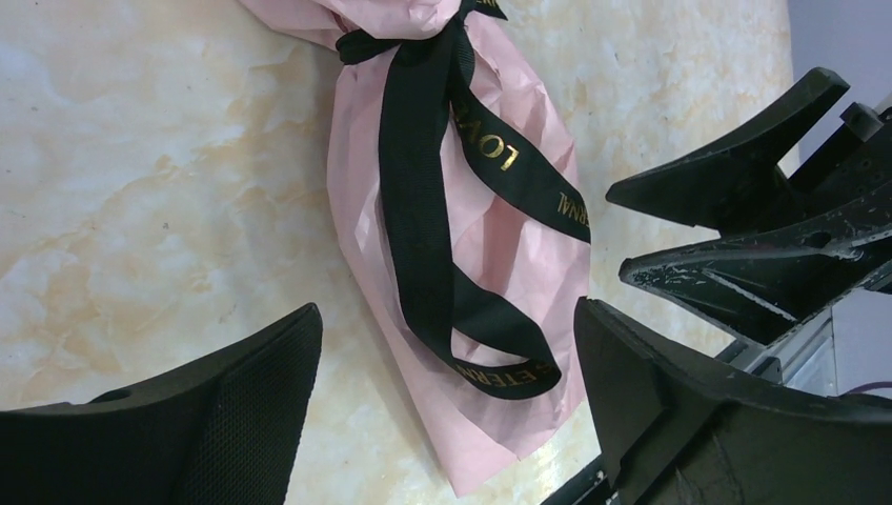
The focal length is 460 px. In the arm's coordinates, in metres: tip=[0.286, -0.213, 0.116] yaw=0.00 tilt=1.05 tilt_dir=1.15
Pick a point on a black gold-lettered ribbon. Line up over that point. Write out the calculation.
Black gold-lettered ribbon: pixel (444, 302)
Spot straight below the gripper: (398, 304)
Gap right in the picture ≈ 0.014 m
Gap up in the picture ≈ 0.001 m
Picture right, in the arm's axes = (cos(yaw), sin(yaw)) = (cos(0.00), sin(0.00)) = (1.000, 0.000)
Picture up, in the arm's axes = (-sin(yaw), cos(yaw)) = (0.000, 1.000)
Move = gap right * picture right + gap up * picture up = 0.014 * (1.000, 0.000) + 0.001 * (0.000, 1.000) = (0.014, 0.001) m
Goal = tip + move = (0.286, -0.213) + (0.014, 0.001) = (0.300, -0.212) m
Distance to move = sqrt(0.014^2 + 0.001^2) = 0.014 m
Lined up already (within 0.02 m)? 0.014 < 0.02, so yes
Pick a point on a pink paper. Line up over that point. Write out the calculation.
Pink paper: pixel (522, 260)
Spot straight below the gripper: (398, 304)
Gap right in the picture ≈ 0.075 m
Gap up in the picture ≈ 0.019 m
Picture right, in the arm's axes = (cos(yaw), sin(yaw)) = (cos(0.00), sin(0.00)) = (1.000, 0.000)
Picture up, in the arm's axes = (-sin(yaw), cos(yaw)) = (0.000, 1.000)
Move = gap right * picture right + gap up * picture up = 0.075 * (1.000, 0.000) + 0.019 * (0.000, 1.000) = (0.075, 0.019) m
Goal = tip + move = (0.286, -0.213) + (0.075, 0.019) = (0.361, -0.194) m
Distance to move = sqrt(0.075^2 + 0.019^2) = 0.077 m
Lined up already (within 0.02 m)? 0.077 >= 0.02, so no
